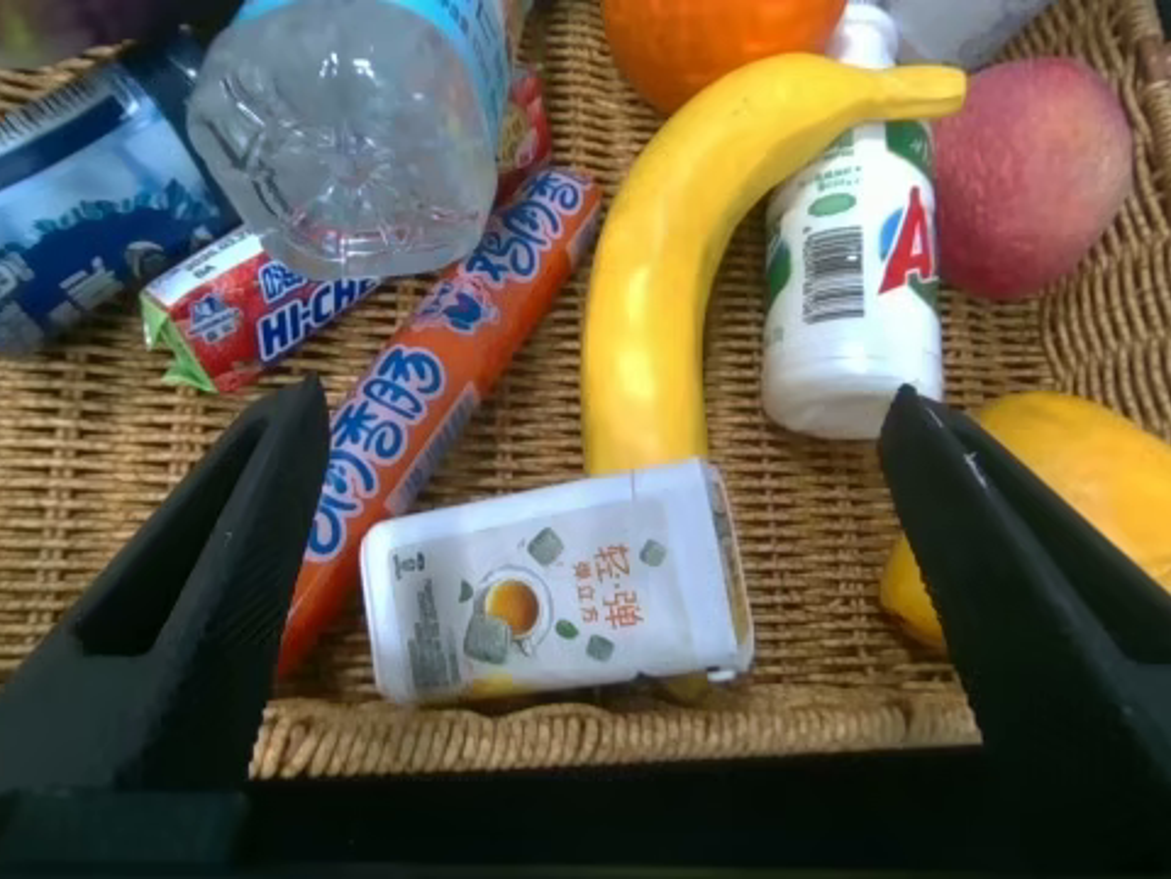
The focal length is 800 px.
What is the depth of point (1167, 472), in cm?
20.8
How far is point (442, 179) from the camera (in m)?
0.172
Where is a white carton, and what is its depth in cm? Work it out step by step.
Pixel: (552, 589)
Endpoints: (368, 629), (733, 565)
Apparent size = sqrt((733 - 368)^2 + (629 - 565)^2) = 371 px
True size ≈ 7.9 cm
Distance = focal length * true size / apparent size = 800 * 7.9 / 371 = 17.0 cm
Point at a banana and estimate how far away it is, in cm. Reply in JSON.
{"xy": [662, 269], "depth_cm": 21.4}
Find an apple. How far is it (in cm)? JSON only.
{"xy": [1030, 147], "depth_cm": 24.1}
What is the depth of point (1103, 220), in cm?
25.0
